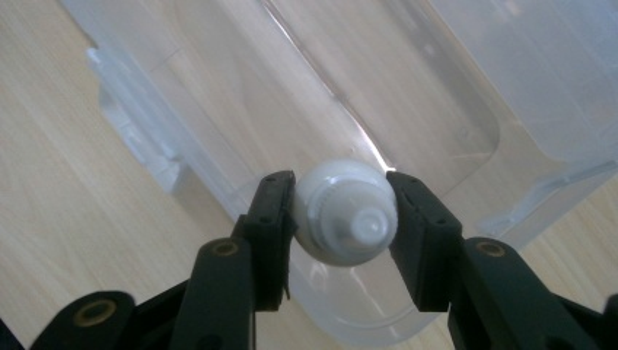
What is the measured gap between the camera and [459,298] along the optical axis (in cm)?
7.2

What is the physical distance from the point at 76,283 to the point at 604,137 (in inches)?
16.67

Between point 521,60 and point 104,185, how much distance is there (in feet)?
1.10

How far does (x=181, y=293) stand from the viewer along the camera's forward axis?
67 mm

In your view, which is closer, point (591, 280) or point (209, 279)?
point (209, 279)

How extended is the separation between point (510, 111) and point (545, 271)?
129 millimetres

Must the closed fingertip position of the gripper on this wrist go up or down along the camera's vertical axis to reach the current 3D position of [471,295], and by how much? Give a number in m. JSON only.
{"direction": "down", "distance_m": 0.018}

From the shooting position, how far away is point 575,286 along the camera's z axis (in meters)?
0.25

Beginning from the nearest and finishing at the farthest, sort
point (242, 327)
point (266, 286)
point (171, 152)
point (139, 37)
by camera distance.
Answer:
point (242, 327) < point (266, 286) < point (171, 152) < point (139, 37)

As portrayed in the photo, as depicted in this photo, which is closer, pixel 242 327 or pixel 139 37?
pixel 242 327

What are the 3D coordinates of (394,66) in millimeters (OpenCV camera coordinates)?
(66, -83, 243)

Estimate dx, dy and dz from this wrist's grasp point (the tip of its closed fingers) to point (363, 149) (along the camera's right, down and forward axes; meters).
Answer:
(0.033, -0.026, 0.131)

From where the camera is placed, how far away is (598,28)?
0.807 feet

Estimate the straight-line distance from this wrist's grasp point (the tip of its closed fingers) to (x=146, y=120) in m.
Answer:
0.09

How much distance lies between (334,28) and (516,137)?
16.5 centimetres

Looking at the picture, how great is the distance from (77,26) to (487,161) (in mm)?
329

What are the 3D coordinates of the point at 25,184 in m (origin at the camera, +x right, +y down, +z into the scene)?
(-0.213, 0.007, 0.237)

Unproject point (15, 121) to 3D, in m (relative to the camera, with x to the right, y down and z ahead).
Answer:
(-0.220, -0.040, 0.237)

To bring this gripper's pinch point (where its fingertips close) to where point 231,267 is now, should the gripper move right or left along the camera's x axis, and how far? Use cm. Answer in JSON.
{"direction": "left", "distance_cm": 2.5}

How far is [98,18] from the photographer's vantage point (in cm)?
23.7

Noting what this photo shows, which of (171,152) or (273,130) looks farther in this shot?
(273,130)

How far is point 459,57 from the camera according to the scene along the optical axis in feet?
0.80

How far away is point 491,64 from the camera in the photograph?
0.803 ft

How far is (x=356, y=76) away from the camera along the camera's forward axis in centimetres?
24.2

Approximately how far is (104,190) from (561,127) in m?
0.36

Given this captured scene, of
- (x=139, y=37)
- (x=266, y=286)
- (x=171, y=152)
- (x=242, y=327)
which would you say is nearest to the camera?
(x=242, y=327)

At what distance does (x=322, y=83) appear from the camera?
0.793ft
